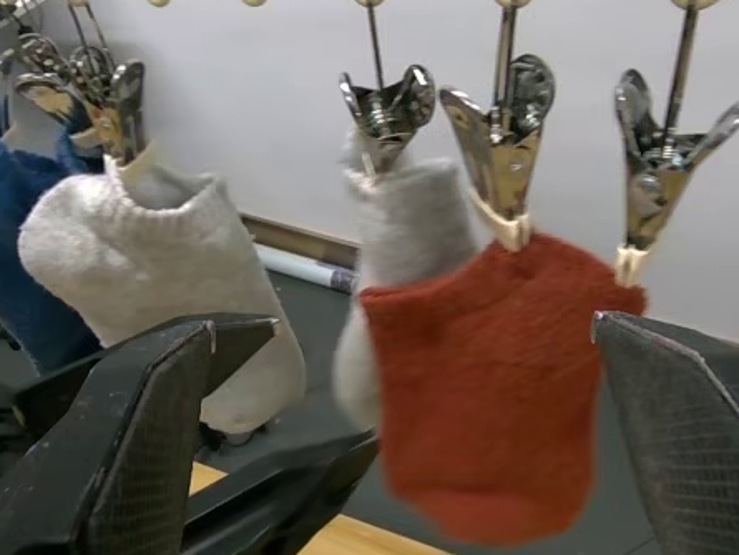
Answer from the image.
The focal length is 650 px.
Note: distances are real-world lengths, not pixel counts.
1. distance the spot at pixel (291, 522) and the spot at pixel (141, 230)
Around 13.7 cm
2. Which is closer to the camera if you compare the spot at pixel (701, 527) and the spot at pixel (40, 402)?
The spot at pixel (701, 527)
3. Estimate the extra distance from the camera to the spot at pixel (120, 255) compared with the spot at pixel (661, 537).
Around 15.3 cm
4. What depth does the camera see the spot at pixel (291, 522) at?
Around 13.4 cm
